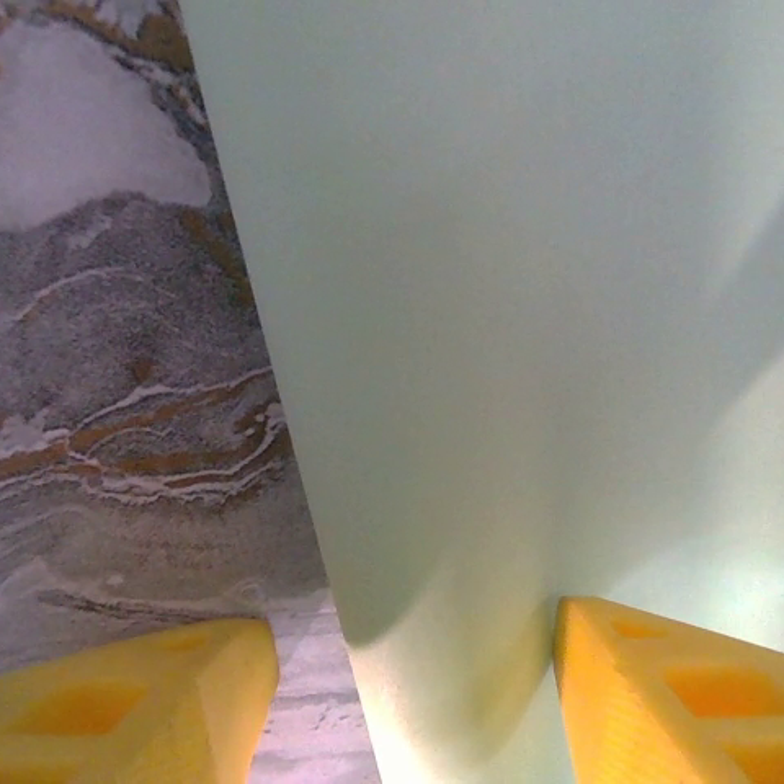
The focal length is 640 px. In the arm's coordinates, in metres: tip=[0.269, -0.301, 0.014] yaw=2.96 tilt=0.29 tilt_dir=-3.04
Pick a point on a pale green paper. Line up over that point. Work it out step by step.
Pale green paper: pixel (572, 245)
Where the gripper would land: (399, 634)
Gap right in the image ~ 0.021 m
Gap up in the image ~ 0.055 m
Image right, in the arm's axes = (cos(yaw), sin(yaw)) = (cos(2.96), sin(2.96)) = (-0.984, 0.181)
Image up, in the arm's axes = (-sin(yaw), cos(yaw)) = (-0.181, -0.984)
Move = gap right * image right + gap up * image up = 0.021 * (-0.984, 0.181) + 0.055 * (-0.181, -0.984) = (-0.031, -0.050) m
New position = tip + move = (0.269, -0.301) + (-0.031, -0.050) = (0.238, -0.351) m
Length of the move = sqrt((-0.031)**2 + (-0.050)**2) = 0.059 m
Lined up before the move (within 0.02 m)? 0.059 >= 0.02, so no
